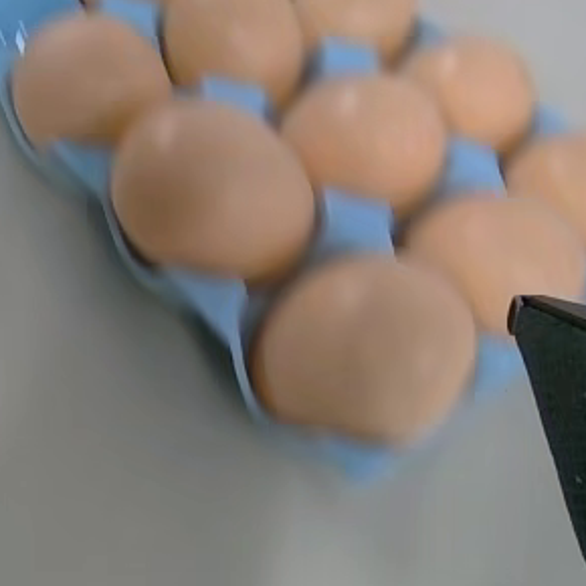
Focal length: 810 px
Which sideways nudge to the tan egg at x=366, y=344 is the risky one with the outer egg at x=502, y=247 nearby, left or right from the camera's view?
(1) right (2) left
(1) right
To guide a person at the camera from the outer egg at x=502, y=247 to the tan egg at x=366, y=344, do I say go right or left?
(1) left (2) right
(1) left
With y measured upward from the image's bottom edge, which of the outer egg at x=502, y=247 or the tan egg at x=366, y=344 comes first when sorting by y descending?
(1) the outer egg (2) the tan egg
(1) the outer egg
